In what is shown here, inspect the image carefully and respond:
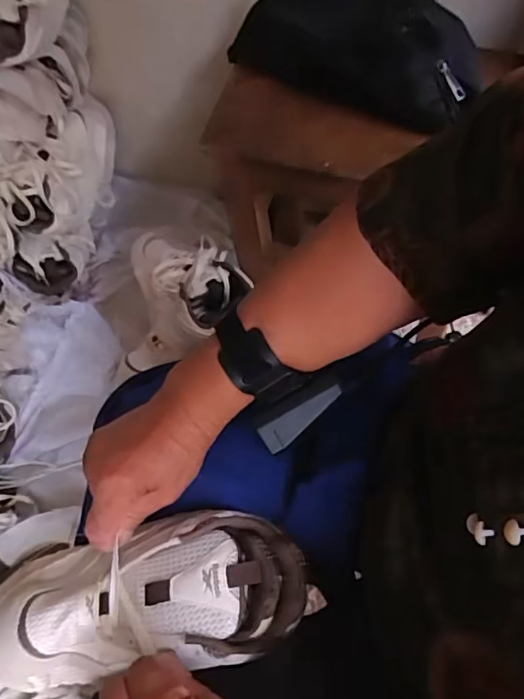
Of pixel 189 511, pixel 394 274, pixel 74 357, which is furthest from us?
pixel 74 357

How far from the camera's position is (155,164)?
3.898 ft

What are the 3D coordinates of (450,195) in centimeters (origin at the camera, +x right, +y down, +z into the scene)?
(9.9, -7.7, 27.9)

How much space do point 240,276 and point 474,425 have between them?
547 millimetres

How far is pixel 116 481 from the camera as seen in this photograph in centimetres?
36.1

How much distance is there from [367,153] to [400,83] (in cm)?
7.2

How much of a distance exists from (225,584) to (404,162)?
0.296 m

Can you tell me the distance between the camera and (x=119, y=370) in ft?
3.159

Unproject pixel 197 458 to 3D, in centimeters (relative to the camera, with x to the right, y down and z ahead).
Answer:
(-4.3, 8.1, 39.1)

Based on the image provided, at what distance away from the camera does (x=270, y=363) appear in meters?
0.373

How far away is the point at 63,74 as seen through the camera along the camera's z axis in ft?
2.808

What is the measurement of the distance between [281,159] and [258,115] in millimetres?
47

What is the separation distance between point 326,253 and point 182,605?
0.256 metres

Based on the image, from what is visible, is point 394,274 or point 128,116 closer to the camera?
point 394,274

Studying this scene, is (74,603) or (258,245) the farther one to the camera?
(258,245)

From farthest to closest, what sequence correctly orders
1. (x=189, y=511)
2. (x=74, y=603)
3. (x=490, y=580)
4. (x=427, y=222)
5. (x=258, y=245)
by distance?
(x=258, y=245), (x=189, y=511), (x=74, y=603), (x=427, y=222), (x=490, y=580)

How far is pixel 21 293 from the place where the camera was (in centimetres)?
94.6

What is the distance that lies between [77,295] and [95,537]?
0.726m

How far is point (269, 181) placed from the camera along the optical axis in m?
0.624

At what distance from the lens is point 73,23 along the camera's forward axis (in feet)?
2.903

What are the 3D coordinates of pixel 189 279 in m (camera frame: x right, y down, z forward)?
(-0.089, -0.086, 0.755)

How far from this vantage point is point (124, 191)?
1.129m

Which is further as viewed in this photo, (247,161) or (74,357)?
(74,357)
